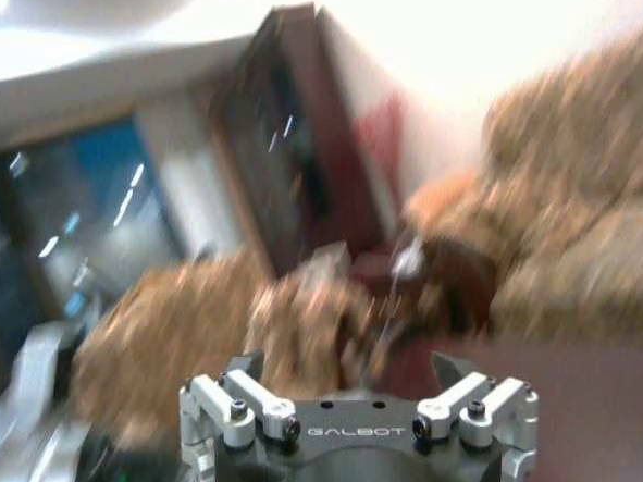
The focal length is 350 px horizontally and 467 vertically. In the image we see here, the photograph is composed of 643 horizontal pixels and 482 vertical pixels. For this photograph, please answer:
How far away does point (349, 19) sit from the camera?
273.1 centimetres

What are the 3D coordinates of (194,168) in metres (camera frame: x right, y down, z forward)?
(-1.395, -0.600, 3.895)

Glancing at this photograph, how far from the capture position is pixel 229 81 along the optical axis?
3.40 metres

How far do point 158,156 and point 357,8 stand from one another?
2.32m

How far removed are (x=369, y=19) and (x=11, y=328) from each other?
3396mm

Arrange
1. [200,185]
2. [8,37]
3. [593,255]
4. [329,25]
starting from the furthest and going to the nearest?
[200,185], [329,25], [8,37], [593,255]

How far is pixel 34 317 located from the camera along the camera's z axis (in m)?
3.00

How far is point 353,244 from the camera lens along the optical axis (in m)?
2.85

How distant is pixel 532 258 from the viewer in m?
1.41

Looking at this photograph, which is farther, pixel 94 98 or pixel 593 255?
pixel 94 98

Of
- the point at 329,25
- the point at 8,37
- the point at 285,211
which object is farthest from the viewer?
the point at 285,211

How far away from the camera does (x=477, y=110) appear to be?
2.20m

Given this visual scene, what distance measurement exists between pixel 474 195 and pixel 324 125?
1.37 meters

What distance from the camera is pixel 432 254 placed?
63.85 inches

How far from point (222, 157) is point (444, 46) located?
102.12 inches

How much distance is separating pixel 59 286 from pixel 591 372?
3758 millimetres

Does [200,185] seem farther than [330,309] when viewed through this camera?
Yes

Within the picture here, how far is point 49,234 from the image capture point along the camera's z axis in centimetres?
313.1

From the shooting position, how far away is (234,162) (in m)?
3.85

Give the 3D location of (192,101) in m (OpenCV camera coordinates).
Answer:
(-1.431, -1.155, 3.928)

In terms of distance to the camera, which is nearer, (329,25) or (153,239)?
(329,25)

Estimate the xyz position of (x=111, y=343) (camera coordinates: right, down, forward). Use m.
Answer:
(-0.961, 0.350, 1.618)

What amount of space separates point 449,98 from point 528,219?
1047mm
